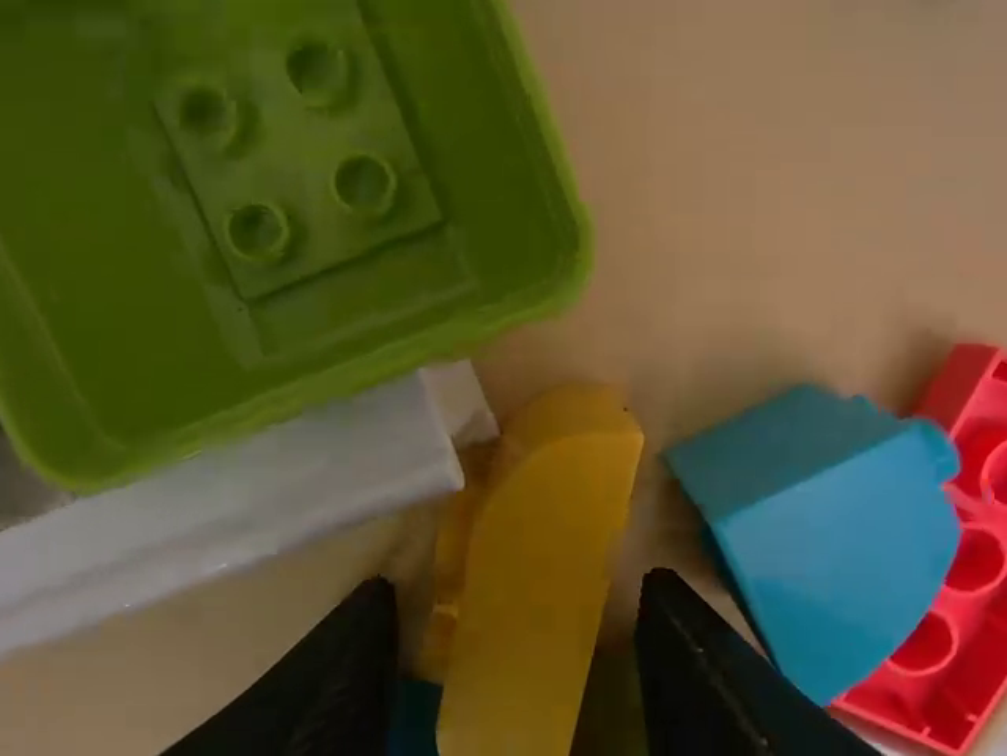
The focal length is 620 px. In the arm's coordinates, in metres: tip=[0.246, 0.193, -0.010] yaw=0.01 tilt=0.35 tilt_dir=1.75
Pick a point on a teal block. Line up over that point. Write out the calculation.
Teal block: at (826, 528)
Where the gripper would land: (520, 607)
Gap right in the picture ≈ 0.041 m
Gap up in the picture ≈ 0.018 m
Picture right, in the arm's axes = (cos(yaw), sin(yaw)) = (cos(0.01), sin(0.01)) = (1.000, 0.010)
Picture up, in the arm's axes = (-sin(yaw), cos(yaw)) = (-0.010, 1.000)
Move = gap right × picture right + gap up × picture up = 0.041 × (1.000, 0.010) + 0.018 × (-0.010, 1.000) = (0.041, 0.018) m
New position = tip + move = (0.246, 0.193) + (0.041, 0.018) = (0.287, 0.211) m
Distance to move = √(0.041² + 0.018²) = 0.045 m
Lined up to begin with (within 0.02 m)? 0.045 ≥ 0.02, so no
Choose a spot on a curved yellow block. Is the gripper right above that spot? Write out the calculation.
Curved yellow block: at (543, 552)
Where the gripper would land: (520, 607)
Gap right in the picture ≈ 0.004 m
Gap up in the picture ≈ 0.014 m
Picture right, in the arm's axes = (cos(yaw), sin(yaw)) = (cos(0.01), sin(0.01)) = (1.000, 0.010)
Picture up, in the arm's axes = (-sin(yaw), cos(yaw)) = (-0.010, 1.000)
Move = gap right × picture right + gap up × picture up = 0.004 × (1.000, 0.010) + 0.014 × (-0.010, 1.000) = (0.004, 0.014) m
New position = tip + move = (0.246, 0.193) + (0.004, 0.014) = (0.250, 0.207) m
Distance to move = √(0.004² + 0.014²) = 0.015 m
Lined up (within 0.02 m)? 0.015 < 0.02, so yes
